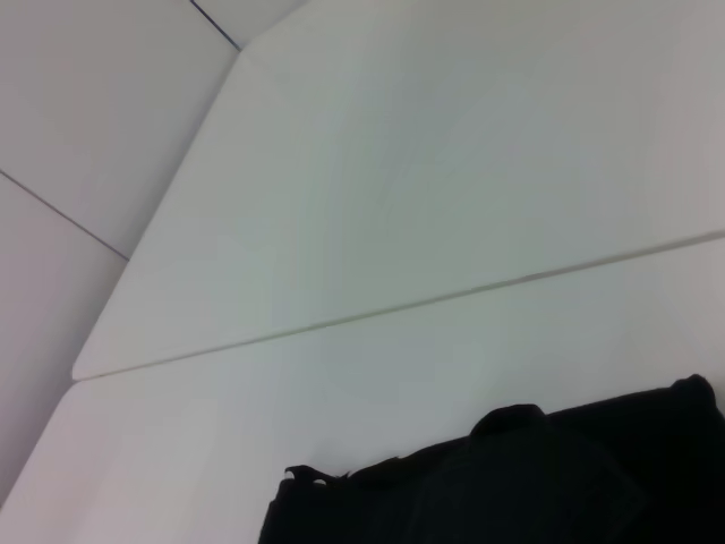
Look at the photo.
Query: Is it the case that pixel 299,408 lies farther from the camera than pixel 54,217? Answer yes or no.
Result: no
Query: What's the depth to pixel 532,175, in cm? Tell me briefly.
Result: Roughly 43.0 centimetres.
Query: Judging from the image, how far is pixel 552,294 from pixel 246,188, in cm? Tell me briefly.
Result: Just about 44.7 centimetres.
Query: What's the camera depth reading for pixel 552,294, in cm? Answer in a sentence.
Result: The depth is 36.4 centimetres.
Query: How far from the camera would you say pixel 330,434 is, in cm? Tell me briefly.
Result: Depth: 41.7 centimetres.
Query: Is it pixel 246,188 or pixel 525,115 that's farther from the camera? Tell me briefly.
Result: Pixel 246,188, by depth.
